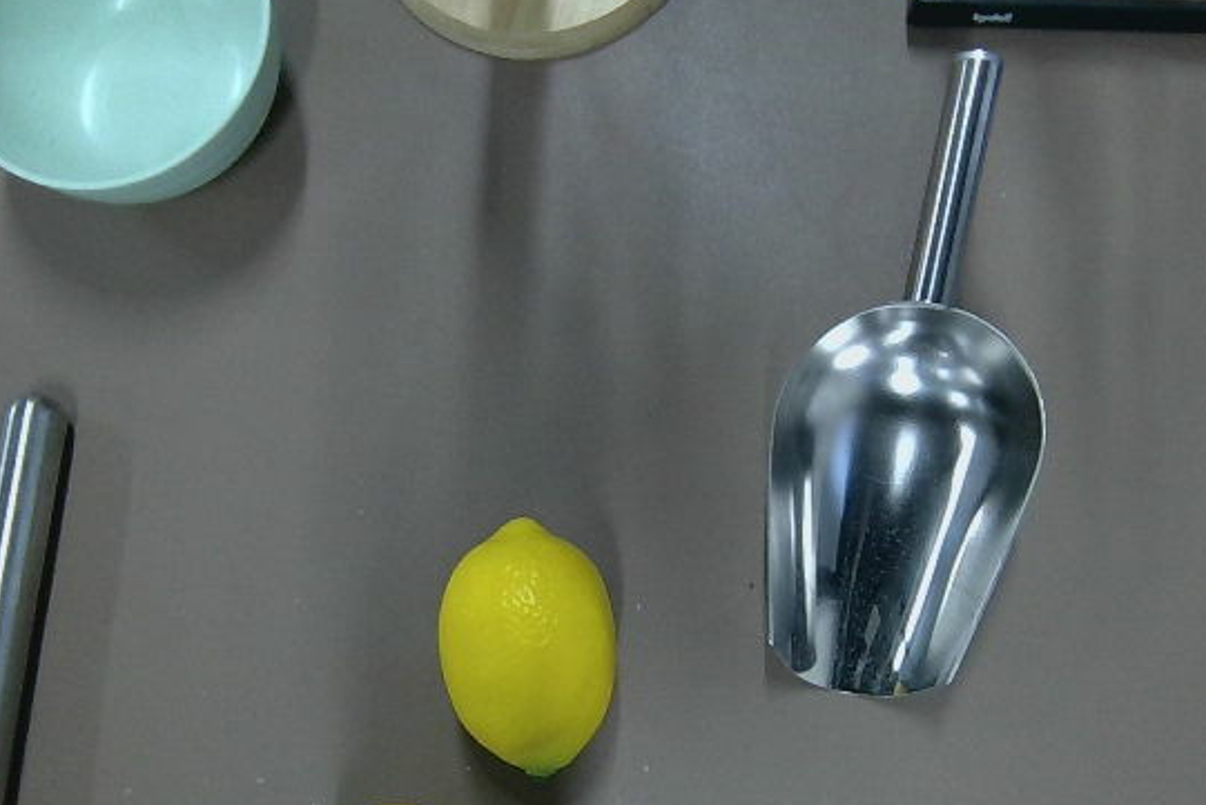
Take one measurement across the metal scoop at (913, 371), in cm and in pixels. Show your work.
Real size ~ 8.5 cm
Edges: (815, 342), (1044, 411)
Size in the image = sqrt((1044 - 815)**2 + (411 - 342)**2) = 239 px
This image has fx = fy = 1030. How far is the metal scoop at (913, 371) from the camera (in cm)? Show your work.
Depth = focal length * real size / size in the image = 1030 * 8.5 / 239 = 36.6 cm
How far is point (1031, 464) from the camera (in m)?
0.373
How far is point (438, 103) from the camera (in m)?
0.445
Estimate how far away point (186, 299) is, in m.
0.442
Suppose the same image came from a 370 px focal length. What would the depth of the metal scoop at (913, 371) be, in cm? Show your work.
Depth = focal length * real size / size in the image = 370 * 8.5 / 239 = 13.2 cm
